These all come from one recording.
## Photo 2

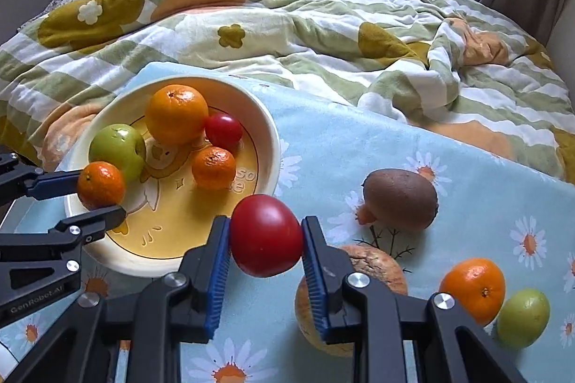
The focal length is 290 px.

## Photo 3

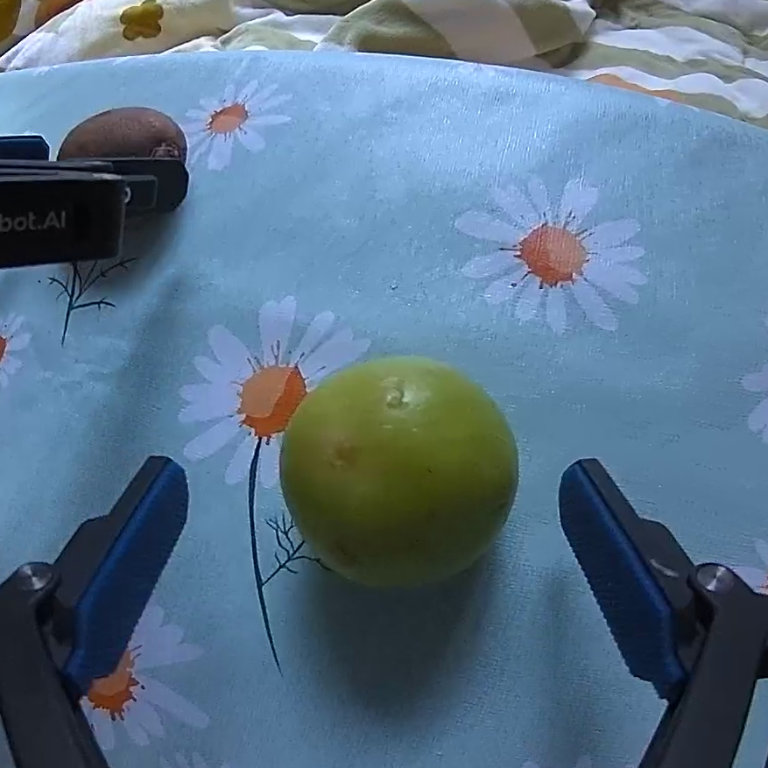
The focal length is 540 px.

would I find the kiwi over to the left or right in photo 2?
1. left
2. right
2. right
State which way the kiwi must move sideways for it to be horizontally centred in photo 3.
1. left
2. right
2. right
